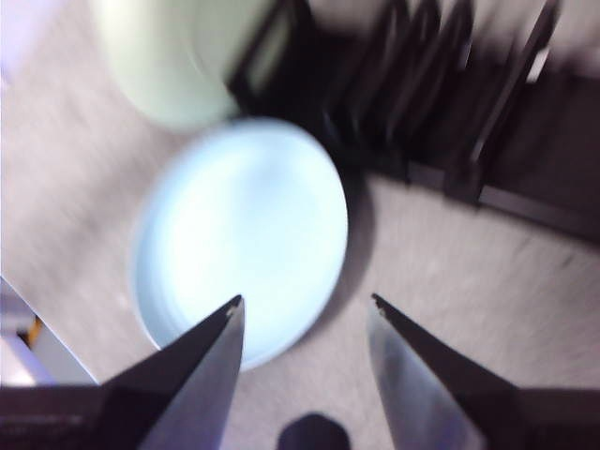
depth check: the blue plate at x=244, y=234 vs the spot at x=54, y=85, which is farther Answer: spot at x=54, y=85
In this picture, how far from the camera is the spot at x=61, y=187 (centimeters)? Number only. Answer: 49.4
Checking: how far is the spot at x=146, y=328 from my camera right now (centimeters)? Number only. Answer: 32.2
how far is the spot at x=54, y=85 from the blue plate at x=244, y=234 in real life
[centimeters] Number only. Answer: 41.2
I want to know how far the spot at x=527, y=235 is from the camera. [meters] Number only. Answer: 0.259
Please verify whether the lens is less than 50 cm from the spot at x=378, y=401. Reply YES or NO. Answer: YES.
